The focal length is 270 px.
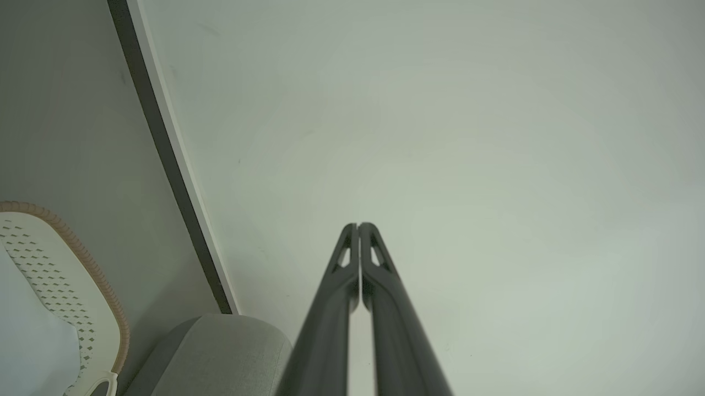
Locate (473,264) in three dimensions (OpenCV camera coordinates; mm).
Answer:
(367, 171, 814)

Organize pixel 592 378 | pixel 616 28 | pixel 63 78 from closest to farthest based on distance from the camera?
pixel 63 78, pixel 616 28, pixel 592 378

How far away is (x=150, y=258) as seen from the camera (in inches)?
25.19

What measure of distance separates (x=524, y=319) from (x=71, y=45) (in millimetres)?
1383

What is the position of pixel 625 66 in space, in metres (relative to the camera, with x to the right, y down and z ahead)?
(0.565, -0.295, 0.523)

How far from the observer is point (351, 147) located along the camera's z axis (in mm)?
640

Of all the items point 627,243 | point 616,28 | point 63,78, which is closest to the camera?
point 63,78

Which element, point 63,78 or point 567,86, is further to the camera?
point 567,86

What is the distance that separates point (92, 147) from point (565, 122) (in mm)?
981

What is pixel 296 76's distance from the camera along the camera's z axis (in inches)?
22.13

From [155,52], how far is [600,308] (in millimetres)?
1469

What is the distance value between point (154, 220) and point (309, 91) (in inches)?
19.42

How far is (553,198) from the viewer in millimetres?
686

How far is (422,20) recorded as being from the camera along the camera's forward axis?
50.3 centimetres

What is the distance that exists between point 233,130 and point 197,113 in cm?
8.7

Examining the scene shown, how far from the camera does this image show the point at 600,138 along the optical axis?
0.60 m

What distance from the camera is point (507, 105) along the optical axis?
578mm

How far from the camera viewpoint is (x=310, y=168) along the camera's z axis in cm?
67.2

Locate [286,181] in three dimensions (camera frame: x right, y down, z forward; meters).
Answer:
(-0.173, -0.071, 0.692)

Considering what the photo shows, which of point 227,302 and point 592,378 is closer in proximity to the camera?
point 227,302

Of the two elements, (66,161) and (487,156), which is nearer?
(66,161)

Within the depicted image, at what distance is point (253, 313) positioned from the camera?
3.203ft

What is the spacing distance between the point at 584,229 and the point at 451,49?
61.7 cm
